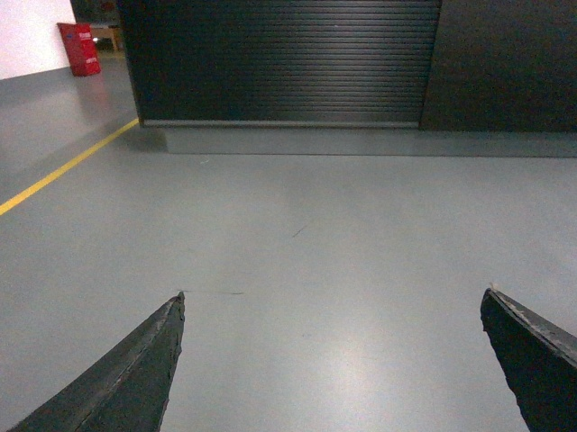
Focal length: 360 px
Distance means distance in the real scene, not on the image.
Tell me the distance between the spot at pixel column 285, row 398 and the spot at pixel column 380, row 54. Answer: 146.8 cm.
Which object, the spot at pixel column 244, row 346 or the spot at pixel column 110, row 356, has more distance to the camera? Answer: The spot at pixel column 244, row 346.
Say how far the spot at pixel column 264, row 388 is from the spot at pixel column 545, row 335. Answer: 73.1 cm.
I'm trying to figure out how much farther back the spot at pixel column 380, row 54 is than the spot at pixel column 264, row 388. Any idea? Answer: 87.1 cm.
